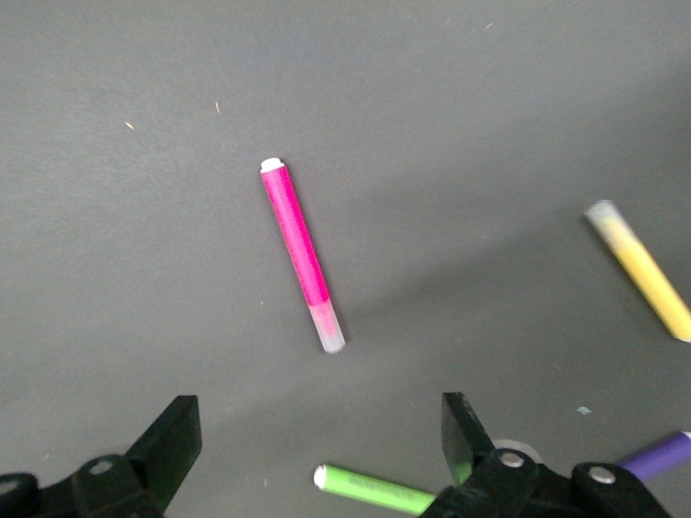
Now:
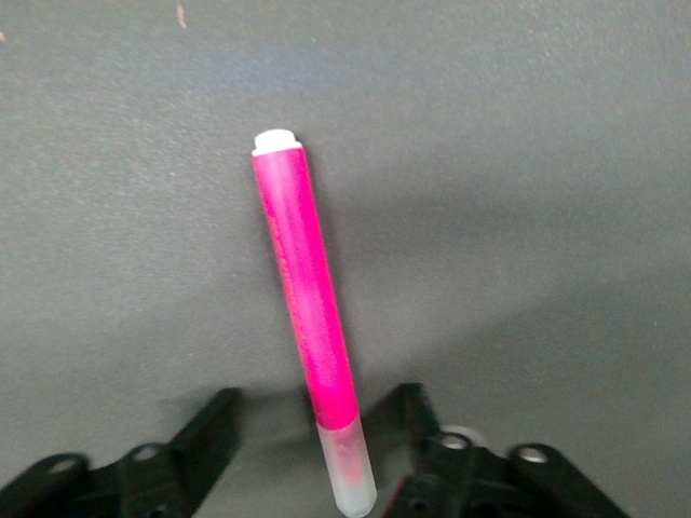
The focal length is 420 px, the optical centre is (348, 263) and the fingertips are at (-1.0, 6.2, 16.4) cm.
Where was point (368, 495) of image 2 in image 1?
[339, 342]
